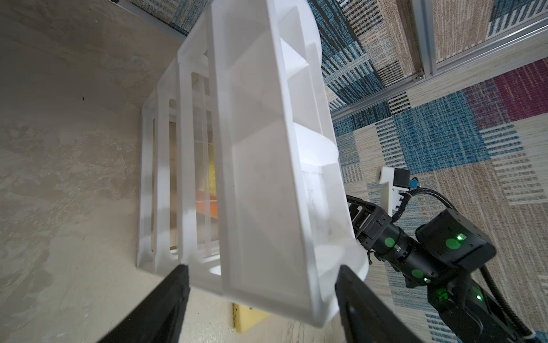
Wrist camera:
(1) How far is the yellow sponge in front of your fingers, counting only the direction they point (cm)? Return JSON.
Solution: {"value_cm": 12.4}
(2) Is moving up or moving down in the wrist cam view what aims the gripper at the yellow sponge? Return JSON.
Solution: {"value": "down"}
(3) Find the left/right offset of the yellow sponge relative to the tips of the gripper. Use cm. Return JSON. Use signs: + is left.
Solution: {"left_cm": 3.2}
